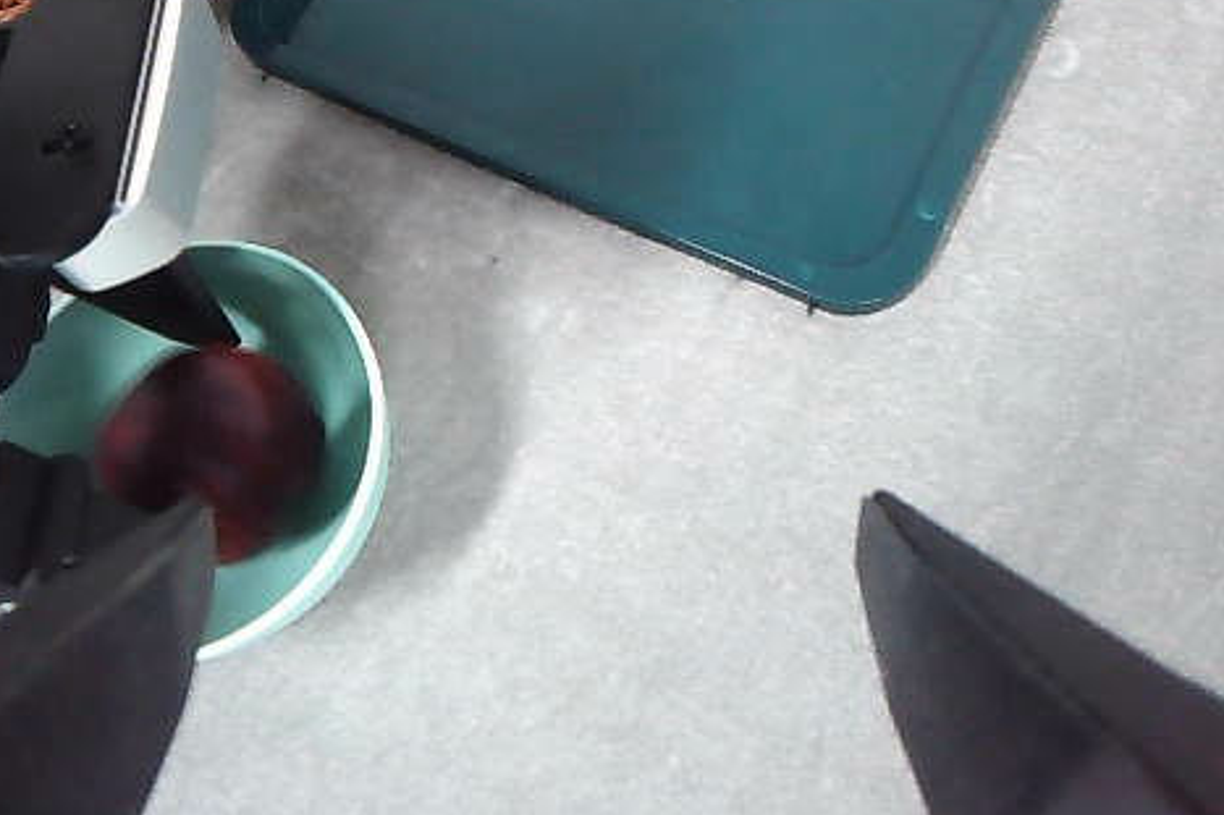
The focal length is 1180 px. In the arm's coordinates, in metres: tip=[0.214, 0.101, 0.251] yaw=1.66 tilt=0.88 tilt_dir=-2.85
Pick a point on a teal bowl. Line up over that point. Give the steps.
Teal bowl: at (90, 357)
Going straight down, the gripper lands at: (719, 743)
Gap right in the image ≈ -0.182 m
Gap up in the image ≈ 0.108 m
Image right, in the arm's axes = (cos(yaw), sin(yaw)) = (cos(1.66), sin(1.66)) = (-0.089, 0.996)
Image up, in the arm's axes = (-sin(yaw), cos(yaw)) = (-0.996, -0.089)
Move = gap right × image right + gap up × image up = -0.182 × (-0.089, 0.996) + 0.108 × (-0.996, -0.089) = (-0.091, -0.191) m
New position = tip + move = (0.214, 0.101) + (-0.091, -0.191) = (0.123, -0.090) m
Length of the move = √((-0.091)² + (-0.191)²) = 0.212 m
Lined up before the move (within 0.02 m)? 0.212 ≥ 0.02, so no
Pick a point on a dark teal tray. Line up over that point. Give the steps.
Dark teal tray: at (737, 32)
Going straight down, the gripper lands at: (719, 743)
Gap right in the image ≈ 0.021 m
Gap up in the image ≈ 0.223 m
Image right, in the arm's axes = (cos(yaw), sin(yaw)) = (cos(1.66), sin(1.66)) = (-0.089, 0.996)
Image up, in the arm's axes = (-sin(yaw), cos(yaw)) = (-0.996, -0.089)
Move = gap right × image right + gap up × image up = 0.021 × (-0.089, 0.996) + 0.223 × (-0.996, -0.089) = (-0.224, 0.001) m
New position = tip + move = (0.214, 0.101) + (-0.224, 0.001) = (-0.010, 0.102) m
Length of the move = √((-0.224)² + 0.001²) = 0.224 m
Lined up before the move (within 0.02 m)? 0.224 ≥ 0.02, so no
